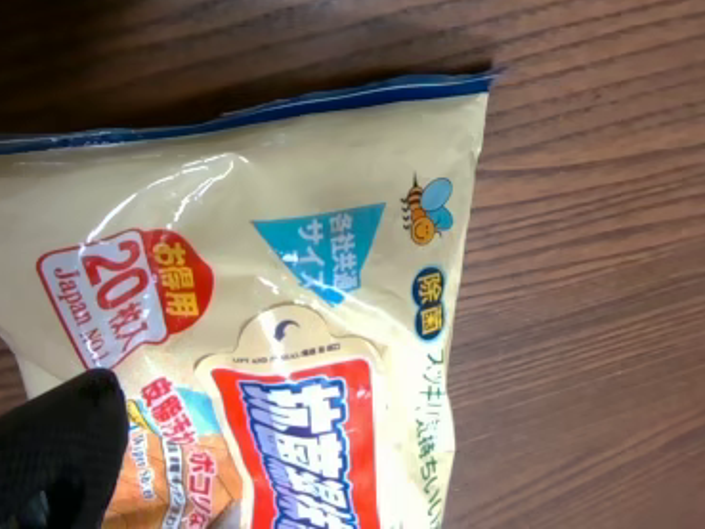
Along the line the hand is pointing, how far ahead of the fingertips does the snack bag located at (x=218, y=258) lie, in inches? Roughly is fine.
Approximately 2 in.
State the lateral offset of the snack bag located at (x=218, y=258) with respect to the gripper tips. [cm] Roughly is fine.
Left by 5 cm.
